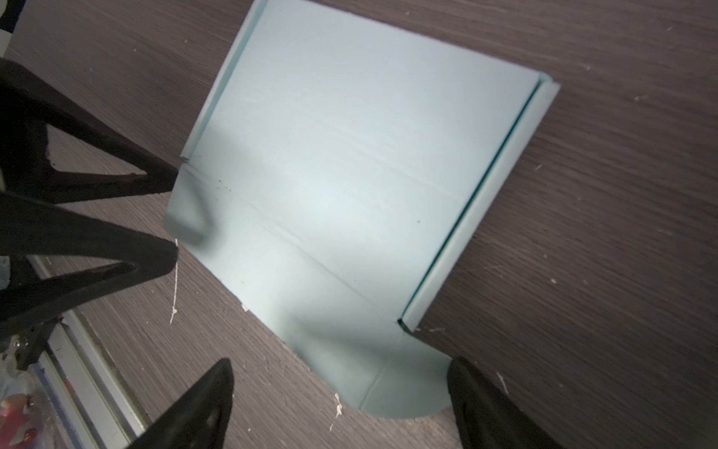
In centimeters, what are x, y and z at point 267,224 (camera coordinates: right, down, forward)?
(-3.6, -0.1, 12.2)

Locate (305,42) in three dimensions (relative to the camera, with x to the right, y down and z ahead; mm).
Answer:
(-19, -88, 127)

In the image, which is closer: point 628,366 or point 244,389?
point 628,366

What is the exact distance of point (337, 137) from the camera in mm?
115

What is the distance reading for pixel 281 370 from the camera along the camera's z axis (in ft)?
0.515

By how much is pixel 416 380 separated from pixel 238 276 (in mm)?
92

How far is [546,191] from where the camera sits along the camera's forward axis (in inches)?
4.76

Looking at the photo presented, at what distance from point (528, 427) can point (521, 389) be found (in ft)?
0.232

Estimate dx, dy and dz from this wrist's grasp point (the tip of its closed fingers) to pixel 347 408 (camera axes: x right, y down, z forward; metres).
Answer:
(0.004, 0.045, 0.047)

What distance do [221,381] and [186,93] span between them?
22.2 centimetres

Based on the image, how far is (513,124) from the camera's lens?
0.305 feet

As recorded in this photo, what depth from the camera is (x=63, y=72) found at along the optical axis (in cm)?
28.5

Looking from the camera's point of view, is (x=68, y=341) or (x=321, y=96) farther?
(x=68, y=341)

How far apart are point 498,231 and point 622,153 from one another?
0.060 metres

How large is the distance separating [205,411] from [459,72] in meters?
0.143

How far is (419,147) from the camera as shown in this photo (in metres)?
0.103

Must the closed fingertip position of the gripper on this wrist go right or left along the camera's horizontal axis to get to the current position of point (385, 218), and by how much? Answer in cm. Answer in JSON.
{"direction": "right", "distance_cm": 1.9}

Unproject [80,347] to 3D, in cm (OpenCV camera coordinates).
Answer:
(-23.4, 10.1, 22.4)

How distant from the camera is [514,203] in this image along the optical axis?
0.125 metres

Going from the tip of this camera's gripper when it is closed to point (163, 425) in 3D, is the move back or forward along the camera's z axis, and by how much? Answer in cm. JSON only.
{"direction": "back", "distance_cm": 3.1}

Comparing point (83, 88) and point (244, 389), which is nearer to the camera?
point (244, 389)

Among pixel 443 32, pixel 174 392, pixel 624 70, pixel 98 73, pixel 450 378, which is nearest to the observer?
pixel 450 378

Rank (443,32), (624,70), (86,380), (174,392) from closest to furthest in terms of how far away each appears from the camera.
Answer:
1. (624,70)
2. (443,32)
3. (174,392)
4. (86,380)

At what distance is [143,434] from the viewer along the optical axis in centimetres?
6.2

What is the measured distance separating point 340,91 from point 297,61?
0.031 meters

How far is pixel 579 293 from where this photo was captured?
11.3 centimetres

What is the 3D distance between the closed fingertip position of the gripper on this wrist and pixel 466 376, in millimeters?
43
